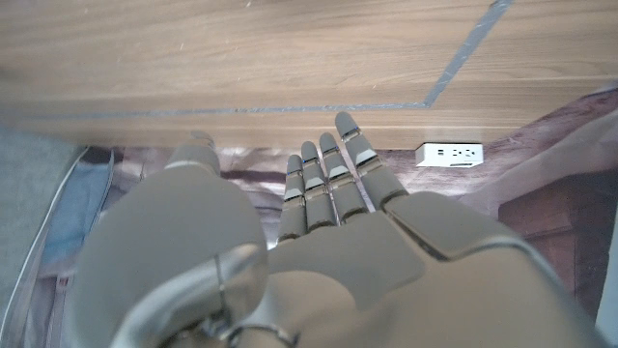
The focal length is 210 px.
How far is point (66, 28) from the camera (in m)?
0.276
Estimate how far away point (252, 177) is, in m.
0.701
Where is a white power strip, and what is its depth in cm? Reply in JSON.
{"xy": [449, 153], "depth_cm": 55.4}
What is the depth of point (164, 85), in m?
0.392
